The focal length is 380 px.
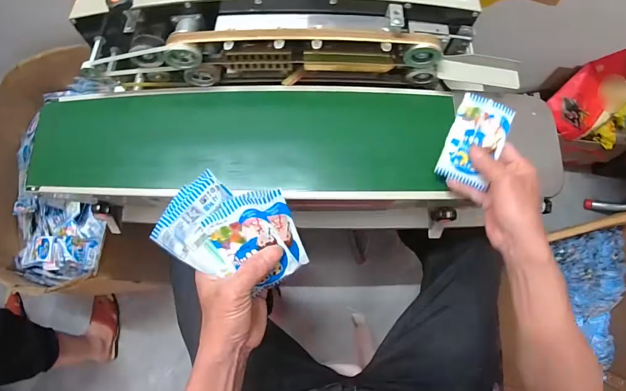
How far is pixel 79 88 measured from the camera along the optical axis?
2.722 feet

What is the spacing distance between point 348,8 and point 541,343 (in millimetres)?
440

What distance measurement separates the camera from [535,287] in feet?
1.103

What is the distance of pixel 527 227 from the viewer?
338 millimetres

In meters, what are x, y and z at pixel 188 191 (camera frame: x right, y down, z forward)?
(-0.124, -0.003, 0.363)

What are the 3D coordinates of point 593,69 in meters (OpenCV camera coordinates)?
(0.761, -0.342, 0.784)

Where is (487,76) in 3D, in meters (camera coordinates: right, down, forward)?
(0.235, -0.162, 0.459)

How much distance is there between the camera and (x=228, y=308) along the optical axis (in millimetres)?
347

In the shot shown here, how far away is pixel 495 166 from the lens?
37.3 cm

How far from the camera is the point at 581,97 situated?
2.745 ft

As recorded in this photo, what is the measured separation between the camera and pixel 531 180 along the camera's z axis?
1.156 feet

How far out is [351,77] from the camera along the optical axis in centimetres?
49.5

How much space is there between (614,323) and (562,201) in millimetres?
602

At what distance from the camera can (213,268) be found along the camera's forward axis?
0.375m
